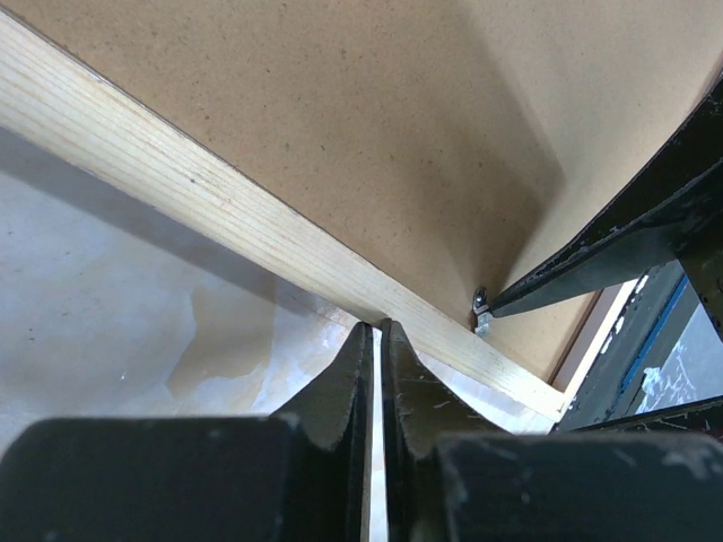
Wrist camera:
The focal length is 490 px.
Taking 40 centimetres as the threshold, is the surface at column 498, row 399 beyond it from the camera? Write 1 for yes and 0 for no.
0

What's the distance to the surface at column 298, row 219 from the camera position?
12.5 centimetres

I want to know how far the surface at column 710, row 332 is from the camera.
45.3 centimetres

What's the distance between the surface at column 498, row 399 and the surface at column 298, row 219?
15.6 centimetres

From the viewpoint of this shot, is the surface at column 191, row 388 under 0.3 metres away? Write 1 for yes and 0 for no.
1

